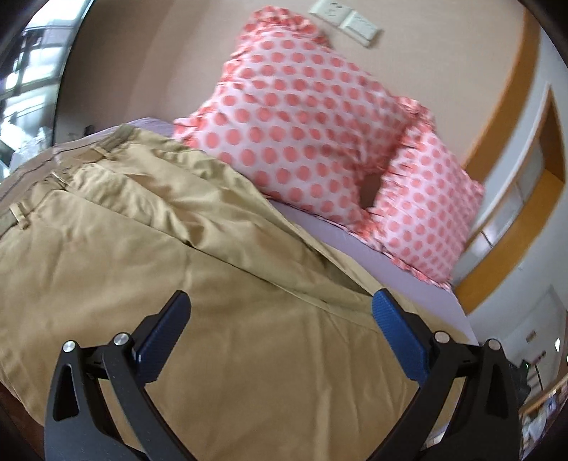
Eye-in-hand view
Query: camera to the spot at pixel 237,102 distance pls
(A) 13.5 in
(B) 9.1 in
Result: (A)
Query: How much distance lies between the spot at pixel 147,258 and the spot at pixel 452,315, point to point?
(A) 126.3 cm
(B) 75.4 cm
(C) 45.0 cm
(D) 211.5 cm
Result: (B)
